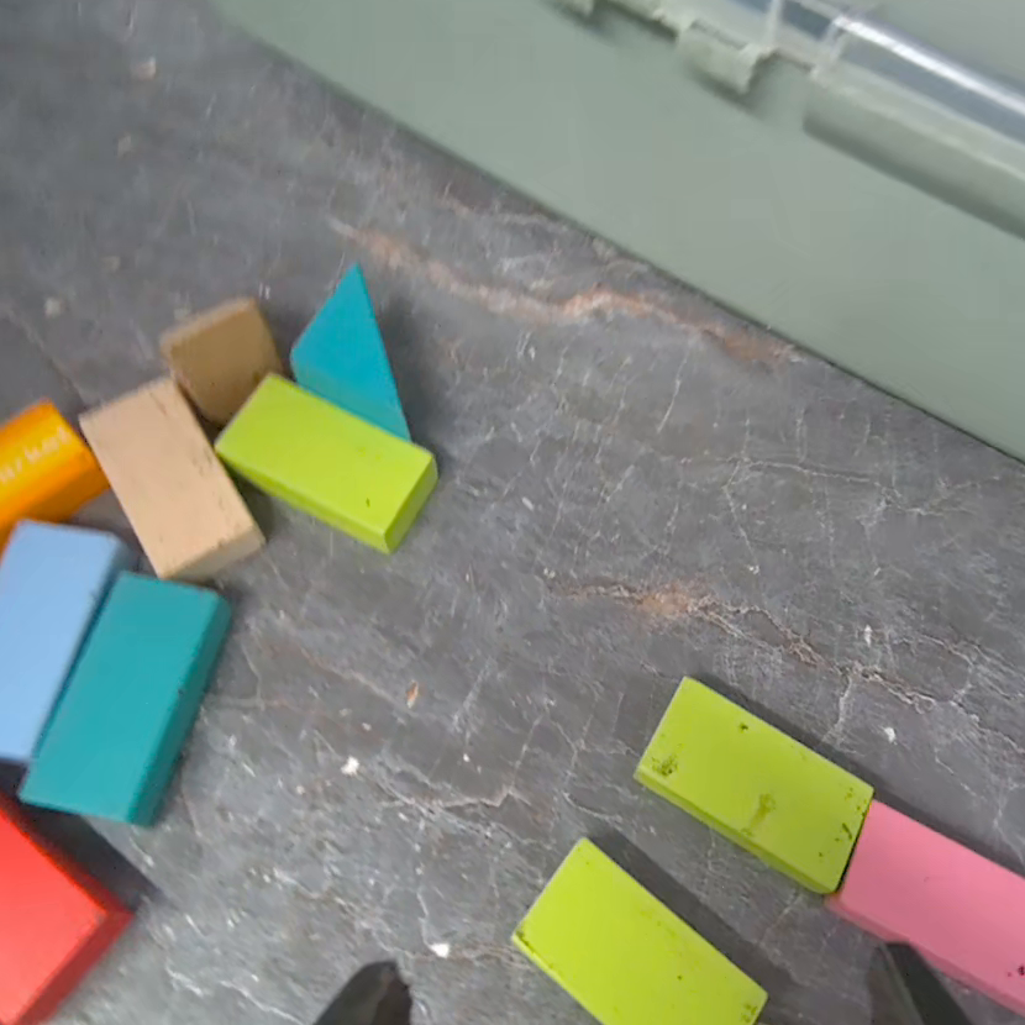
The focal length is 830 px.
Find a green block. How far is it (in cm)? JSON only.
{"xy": [656, 983], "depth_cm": 20.8}
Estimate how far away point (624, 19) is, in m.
0.23
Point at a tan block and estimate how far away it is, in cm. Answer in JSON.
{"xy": [171, 484], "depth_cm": 24.8}
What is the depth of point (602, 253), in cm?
32.1
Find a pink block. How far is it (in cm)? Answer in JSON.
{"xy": [919, 891], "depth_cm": 22.3}
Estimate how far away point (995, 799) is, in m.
0.25
